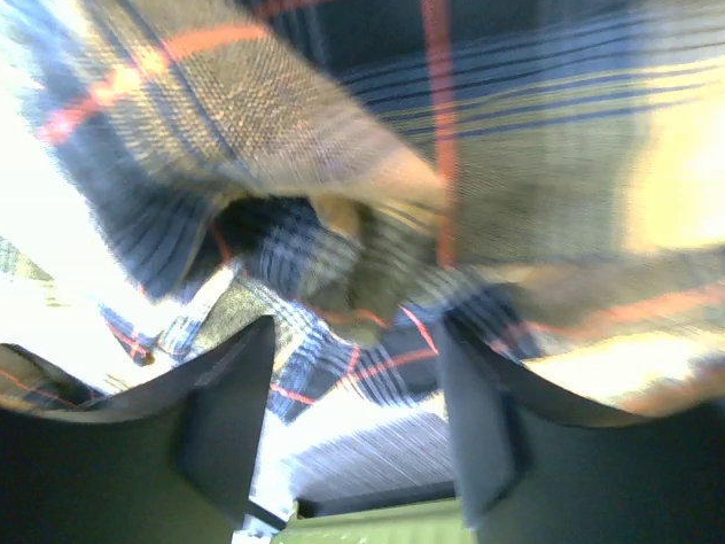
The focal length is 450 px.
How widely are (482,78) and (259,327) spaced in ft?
0.278

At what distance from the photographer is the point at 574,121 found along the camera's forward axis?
0.093 metres

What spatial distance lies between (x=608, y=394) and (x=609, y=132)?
0.093 meters

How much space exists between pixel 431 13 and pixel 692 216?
72 millimetres

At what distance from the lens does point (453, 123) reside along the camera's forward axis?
0.328 ft

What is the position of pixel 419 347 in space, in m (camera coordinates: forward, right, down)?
(0.168, 0.021, 0.028)

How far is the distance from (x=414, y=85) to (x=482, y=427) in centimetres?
7.4

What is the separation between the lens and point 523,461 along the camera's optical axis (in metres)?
0.069

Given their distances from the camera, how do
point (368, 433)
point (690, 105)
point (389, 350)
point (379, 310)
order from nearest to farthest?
1. point (690, 105)
2. point (379, 310)
3. point (389, 350)
4. point (368, 433)

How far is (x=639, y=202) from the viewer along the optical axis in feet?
0.330

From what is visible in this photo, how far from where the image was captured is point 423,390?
0.582 feet

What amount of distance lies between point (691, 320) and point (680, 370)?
0.021 m

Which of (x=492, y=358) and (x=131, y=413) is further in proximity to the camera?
(x=492, y=358)

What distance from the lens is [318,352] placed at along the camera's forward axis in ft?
0.585

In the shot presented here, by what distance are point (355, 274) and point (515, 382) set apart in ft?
0.151

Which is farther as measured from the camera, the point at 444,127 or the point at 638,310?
the point at 638,310

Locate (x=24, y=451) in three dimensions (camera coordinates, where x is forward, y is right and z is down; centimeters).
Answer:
(4.3, -3.3, 1.7)

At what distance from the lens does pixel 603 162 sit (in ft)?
0.318

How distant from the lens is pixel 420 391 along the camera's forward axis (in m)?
0.178

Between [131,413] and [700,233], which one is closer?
[131,413]

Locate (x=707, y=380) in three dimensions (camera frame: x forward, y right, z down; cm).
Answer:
(13.2, 10.2, 3.2)

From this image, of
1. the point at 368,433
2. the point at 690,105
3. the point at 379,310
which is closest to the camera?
the point at 690,105

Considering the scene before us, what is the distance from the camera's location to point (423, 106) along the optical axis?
100 millimetres
